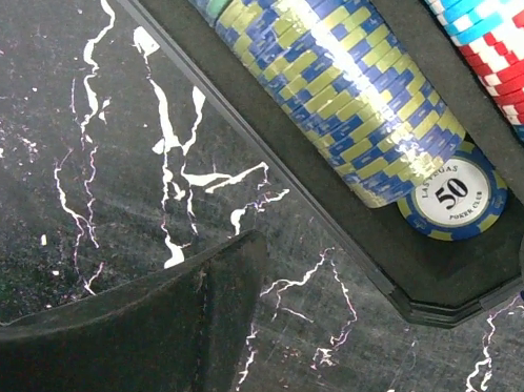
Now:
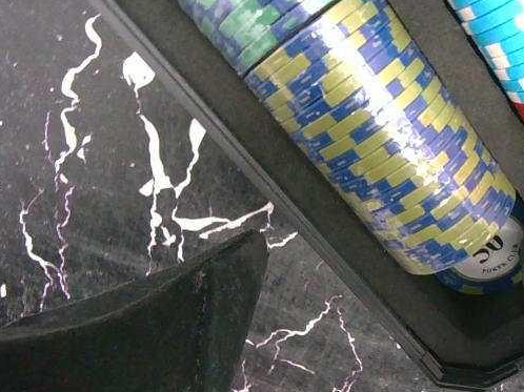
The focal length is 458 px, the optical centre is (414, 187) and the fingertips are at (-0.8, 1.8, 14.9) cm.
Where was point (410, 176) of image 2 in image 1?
[356, 112]
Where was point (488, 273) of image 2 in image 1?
[456, 220]
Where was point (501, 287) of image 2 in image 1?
[469, 234]
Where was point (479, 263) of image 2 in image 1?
[446, 209]
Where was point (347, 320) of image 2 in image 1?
[340, 271]
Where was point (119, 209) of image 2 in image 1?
[136, 166]
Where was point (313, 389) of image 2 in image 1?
[312, 337]
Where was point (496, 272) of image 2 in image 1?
[463, 219]
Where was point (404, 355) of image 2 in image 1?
[394, 307]
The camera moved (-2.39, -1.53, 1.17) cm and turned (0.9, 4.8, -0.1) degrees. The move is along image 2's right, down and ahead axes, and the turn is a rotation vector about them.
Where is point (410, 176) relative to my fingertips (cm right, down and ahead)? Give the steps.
In image 1: (356, 112)
Lens distortion: small
Without the rotation = (356, 112) rotated by (-0.9, -4.8, 0.1) degrees = (317, 118)
Parallax in x = 317 - 410 = -93 px
Pixels from centre = 317 - 414 = -97 px
Depth = (focal length * move right - pixels from centre * move ahead) / parallax = (458 * (-2.39) - (-97) * 1.17) / (-93) = (-1094.62 - (-113.49)) / (-93) = -981.13 / (-93) = 10.5 cm
Right of the camera = (x - centre x) * depth / focal length = (410 - 414) * 10.5 / 458 = -0.1 cm
Down from the camera = (y - centre y) * depth / focal length = (176 - 187) * 10.5 / 458 = -0.3 cm
From the fingertips = (right, down, depth) - fingertips = (-0.1, -0.3, 10.5) - (-0.8, 1.8, 14.9) = (0.7, -2.1, -4.4) cm
Would closing now pinch that exact spot? no
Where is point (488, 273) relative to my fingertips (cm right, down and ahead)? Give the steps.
In image 1: (456, 220)
Lens distortion: small
Without the rotation = (456, 220) rotated by (-0.9, -4.8, 0.1) degrees = (417, 227)
Parallax in x = 417 - 488 = -71 px
Pixels from centre = 417 - 414 = 3 px
Depth = (focal length * move right - pixels from centre * move ahead) / parallax = (458 * (-2.39) - 3 * 1.17) / (-71) = (-1094.62 - 3.51) / (-71) = -1098.13 / (-71) = 15.5 cm
Right of the camera = (x - centre x) * depth / focal length = (488 - 414) * 15.5 / 458 = 2.5 cm
Down from the camera = (y - centre y) * depth / focal length = (273 - 187) * 15.5 / 458 = 2.9 cm
From the fingertips = (right, down, depth) - fingertips = (2.5, 2.9, 15.5) - (-0.8, 1.8, 14.9) = (3.3, 1.1, 0.6) cm
Would closing now pinch that exact spot? maybe
